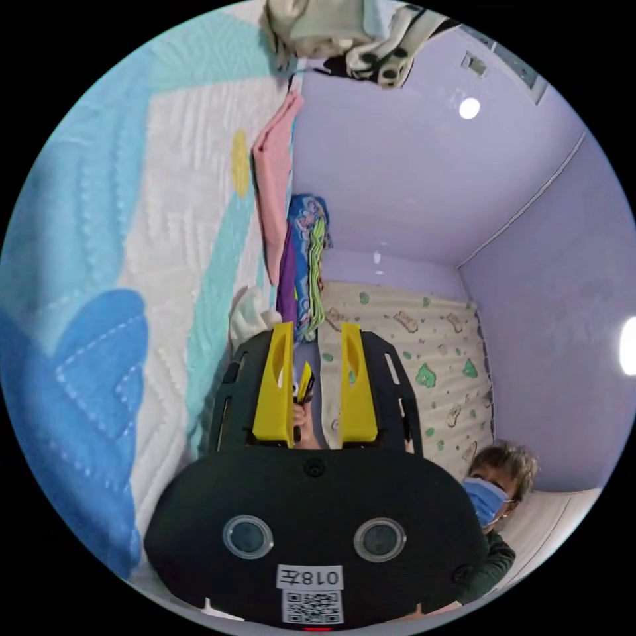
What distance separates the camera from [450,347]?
1796mm

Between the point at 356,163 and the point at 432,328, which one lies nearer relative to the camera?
the point at 356,163

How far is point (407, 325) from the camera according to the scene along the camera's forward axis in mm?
1779

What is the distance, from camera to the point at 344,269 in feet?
6.337

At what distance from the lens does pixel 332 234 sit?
1.829 meters

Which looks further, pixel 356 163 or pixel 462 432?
pixel 462 432

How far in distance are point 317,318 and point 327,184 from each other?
1.118 metres

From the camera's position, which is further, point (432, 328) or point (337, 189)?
point (432, 328)

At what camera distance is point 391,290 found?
1.889m

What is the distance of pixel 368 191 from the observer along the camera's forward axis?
1.355 meters

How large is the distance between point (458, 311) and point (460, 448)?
164.5cm

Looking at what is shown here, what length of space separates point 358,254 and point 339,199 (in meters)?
0.725

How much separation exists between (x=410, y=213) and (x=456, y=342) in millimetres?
1508

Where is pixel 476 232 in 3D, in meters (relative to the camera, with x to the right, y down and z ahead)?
(1.896, -1.103, 1.623)

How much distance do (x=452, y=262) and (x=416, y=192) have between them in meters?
1.412

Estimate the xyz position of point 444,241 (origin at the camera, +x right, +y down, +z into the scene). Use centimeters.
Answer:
(151.3, -99.3, 184.8)

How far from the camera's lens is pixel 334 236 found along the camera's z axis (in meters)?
1.857

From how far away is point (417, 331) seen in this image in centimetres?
177.5

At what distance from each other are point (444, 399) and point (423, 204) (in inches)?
77.17

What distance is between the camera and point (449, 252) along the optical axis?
2027mm

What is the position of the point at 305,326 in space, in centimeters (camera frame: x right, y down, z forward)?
(-10.0, 2.4, 120.9)
